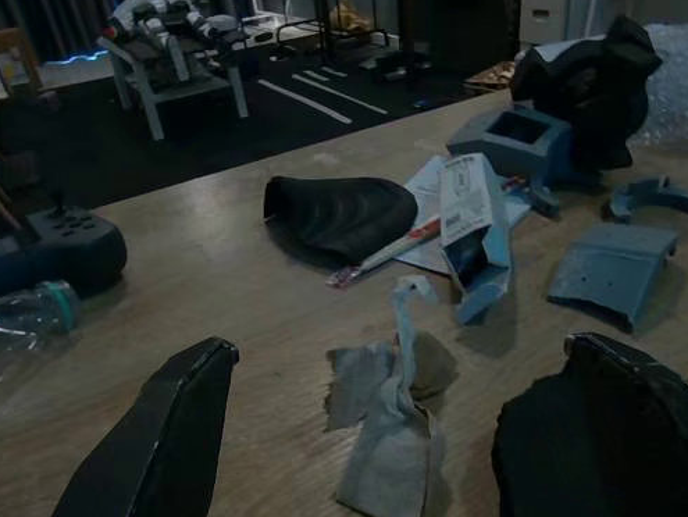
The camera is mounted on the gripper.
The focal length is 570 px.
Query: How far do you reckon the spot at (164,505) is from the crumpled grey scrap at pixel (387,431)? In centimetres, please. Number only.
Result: 17.3
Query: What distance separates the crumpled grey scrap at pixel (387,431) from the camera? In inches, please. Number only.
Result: 9.2
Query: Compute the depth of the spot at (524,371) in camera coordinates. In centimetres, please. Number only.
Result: 26.2
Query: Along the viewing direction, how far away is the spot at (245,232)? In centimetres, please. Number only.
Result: 41.4
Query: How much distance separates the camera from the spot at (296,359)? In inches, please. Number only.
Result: 11.3
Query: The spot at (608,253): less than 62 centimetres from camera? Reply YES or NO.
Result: YES.
